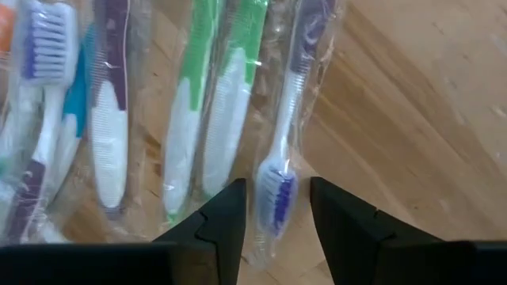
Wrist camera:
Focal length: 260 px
Between the purple-bristled toothbrush at (109, 91) and the image centre, which has the smaller pixel x-coordinate, the object or the centre?
The object.
Were the purple-bristled toothbrush at (109, 91) and the green toothbrush at (231, 98) swapped, would the camera then see the purple-bristled toothbrush at (109, 91) to the left or right of the green toothbrush at (231, 98)?
Right.
